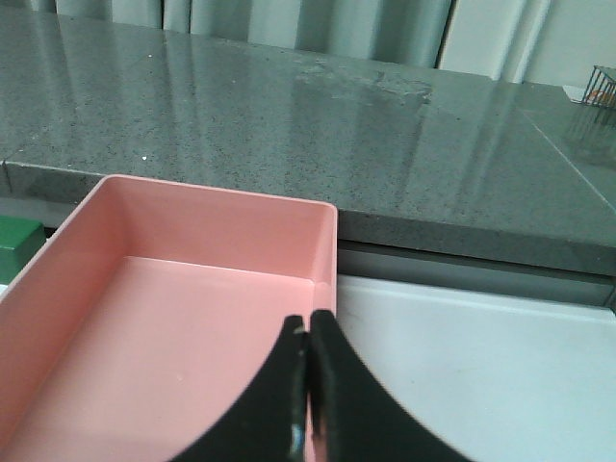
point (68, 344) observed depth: 42.0 centimeters
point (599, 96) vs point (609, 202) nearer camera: Point (609, 202)
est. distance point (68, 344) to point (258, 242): 20.0 centimeters
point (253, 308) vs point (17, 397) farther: Point (253, 308)
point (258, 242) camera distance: 51.0 centimeters
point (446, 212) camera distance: 52.1 centimeters
